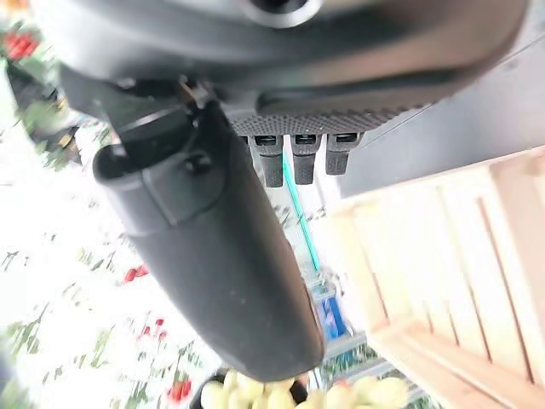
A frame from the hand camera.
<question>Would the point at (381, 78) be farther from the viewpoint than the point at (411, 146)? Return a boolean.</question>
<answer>false</answer>
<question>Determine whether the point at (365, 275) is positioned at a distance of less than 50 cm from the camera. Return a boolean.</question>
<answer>false</answer>
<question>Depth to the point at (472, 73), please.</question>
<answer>about 5.0 cm</answer>
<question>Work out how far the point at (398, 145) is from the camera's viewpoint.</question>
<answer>about 49.1 cm</answer>
